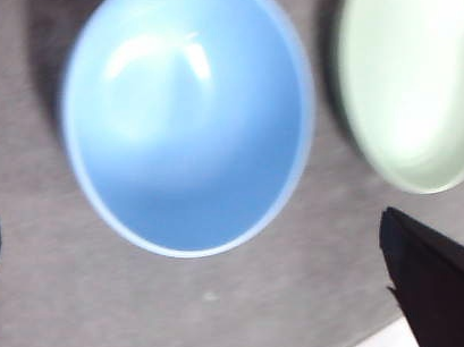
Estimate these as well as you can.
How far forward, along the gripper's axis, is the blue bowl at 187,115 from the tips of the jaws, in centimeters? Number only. 16.9
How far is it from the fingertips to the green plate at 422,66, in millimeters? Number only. 358
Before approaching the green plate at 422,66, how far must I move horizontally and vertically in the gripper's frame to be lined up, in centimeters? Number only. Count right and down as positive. (18.7, 5.0)
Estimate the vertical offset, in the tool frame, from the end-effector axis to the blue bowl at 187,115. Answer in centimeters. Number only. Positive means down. 4.0
